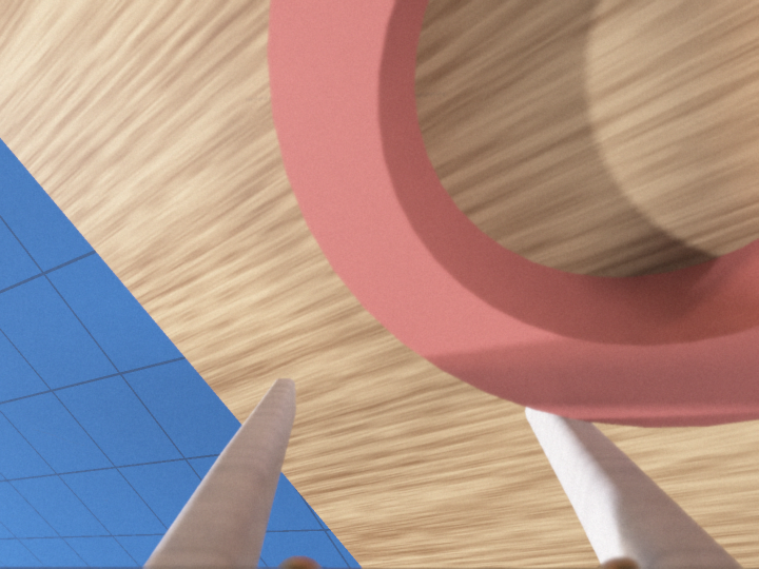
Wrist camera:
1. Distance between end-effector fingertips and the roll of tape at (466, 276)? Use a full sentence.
The straight-line distance between the gripper tips and the roll of tape at (466, 276) is 37mm.
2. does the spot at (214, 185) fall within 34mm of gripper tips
No.
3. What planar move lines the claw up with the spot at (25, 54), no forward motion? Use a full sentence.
The alignment correction needed for the spot at (25, 54) in the gripper's frame is 91mm to the left and 75mm up.
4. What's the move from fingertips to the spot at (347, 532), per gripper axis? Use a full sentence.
In the end effector's own frame, reaching the spot at (347, 532) takes a move of 18mm to the left, 78mm down and 44mm forward.
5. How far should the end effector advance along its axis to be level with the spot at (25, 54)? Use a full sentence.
The spot at (25, 54) lies ahead of the gripper tips, along the gripper axis, by 30mm.
